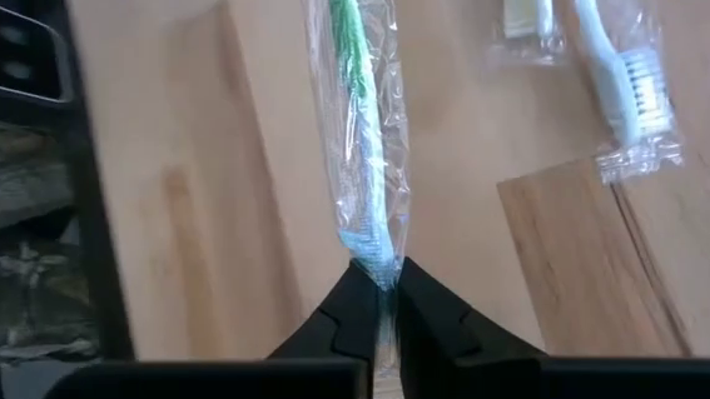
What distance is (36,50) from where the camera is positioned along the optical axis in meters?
0.188

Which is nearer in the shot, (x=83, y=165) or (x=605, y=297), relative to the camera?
(x=605, y=297)

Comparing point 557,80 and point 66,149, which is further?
point 66,149

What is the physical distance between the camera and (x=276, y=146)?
16.7 cm

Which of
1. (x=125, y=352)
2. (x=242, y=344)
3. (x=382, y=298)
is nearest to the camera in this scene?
(x=382, y=298)

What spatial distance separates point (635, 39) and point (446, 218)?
3.26 inches

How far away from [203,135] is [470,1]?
12.3 cm

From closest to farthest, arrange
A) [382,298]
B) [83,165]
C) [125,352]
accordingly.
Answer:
[382,298] → [125,352] → [83,165]

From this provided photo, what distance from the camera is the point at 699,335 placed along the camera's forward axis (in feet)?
0.381

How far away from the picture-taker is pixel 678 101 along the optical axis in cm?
12.5

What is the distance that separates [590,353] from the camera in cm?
12.4

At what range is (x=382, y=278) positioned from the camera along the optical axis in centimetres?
9.0

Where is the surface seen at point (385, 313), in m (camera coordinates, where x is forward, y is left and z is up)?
(0.089, -0.007, -0.025)

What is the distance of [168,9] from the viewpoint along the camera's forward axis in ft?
0.640

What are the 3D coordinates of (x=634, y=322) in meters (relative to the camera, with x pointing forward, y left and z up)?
(0.121, -0.083, -0.037)

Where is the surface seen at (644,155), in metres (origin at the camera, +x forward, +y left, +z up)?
(0.126, -0.089, 0.013)

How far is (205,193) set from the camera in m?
0.176

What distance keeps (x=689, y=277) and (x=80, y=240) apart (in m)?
0.250

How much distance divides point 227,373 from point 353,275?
58 millimetres

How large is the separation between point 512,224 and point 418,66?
67mm

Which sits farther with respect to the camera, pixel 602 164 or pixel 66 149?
pixel 66 149

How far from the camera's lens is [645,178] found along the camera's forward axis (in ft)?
0.410

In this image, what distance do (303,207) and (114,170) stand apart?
107 millimetres
